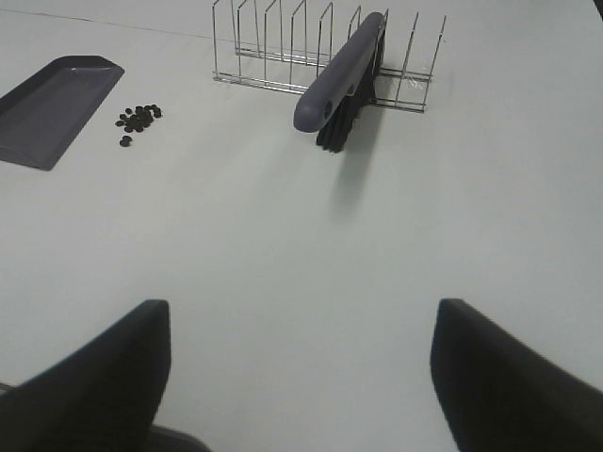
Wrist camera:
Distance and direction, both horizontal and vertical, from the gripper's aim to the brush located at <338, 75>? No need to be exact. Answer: The offset is 4 centimeters right and 3 centimeters up.
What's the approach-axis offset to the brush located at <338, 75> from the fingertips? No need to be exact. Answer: Roughly 37 centimeters.
